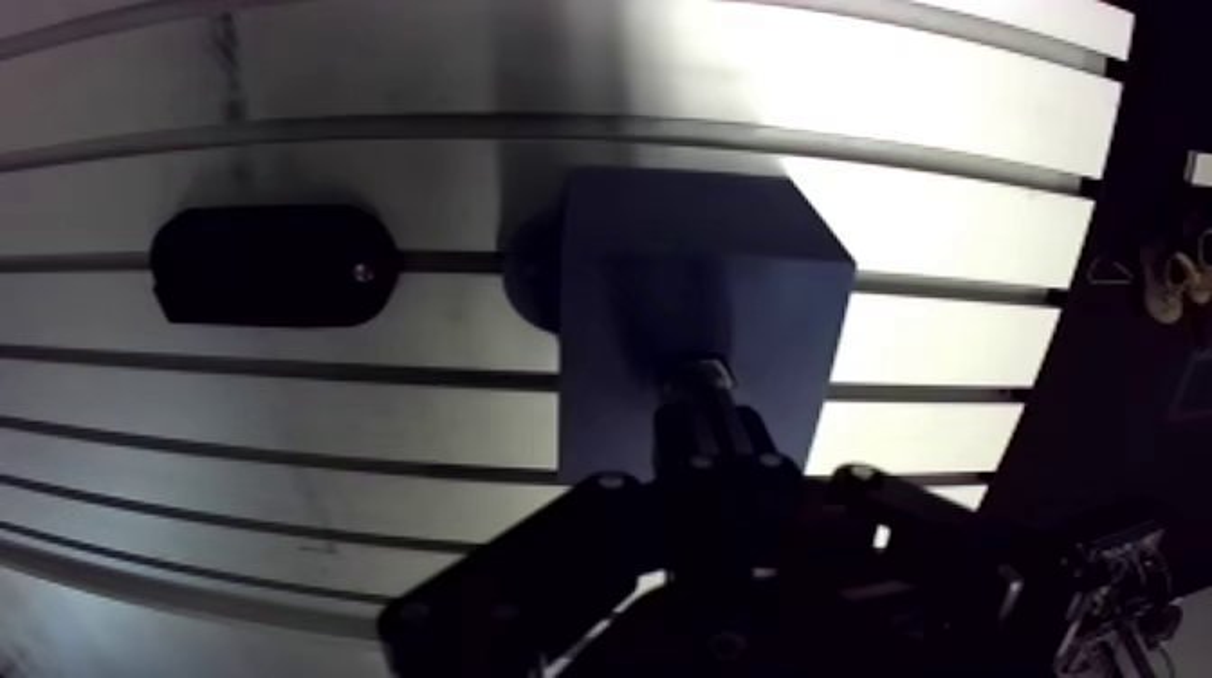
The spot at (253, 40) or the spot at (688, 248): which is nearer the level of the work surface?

the spot at (253, 40)

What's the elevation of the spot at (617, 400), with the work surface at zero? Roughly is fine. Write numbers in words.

seven centimetres

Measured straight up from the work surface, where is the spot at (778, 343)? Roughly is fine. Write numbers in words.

seven centimetres

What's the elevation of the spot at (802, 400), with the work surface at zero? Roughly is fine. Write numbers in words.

seven centimetres

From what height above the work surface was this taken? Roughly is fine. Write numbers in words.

twenty-two centimetres

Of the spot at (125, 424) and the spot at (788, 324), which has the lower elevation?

the spot at (125, 424)

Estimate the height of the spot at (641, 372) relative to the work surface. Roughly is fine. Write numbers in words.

seven centimetres

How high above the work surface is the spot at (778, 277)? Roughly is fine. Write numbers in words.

seven centimetres

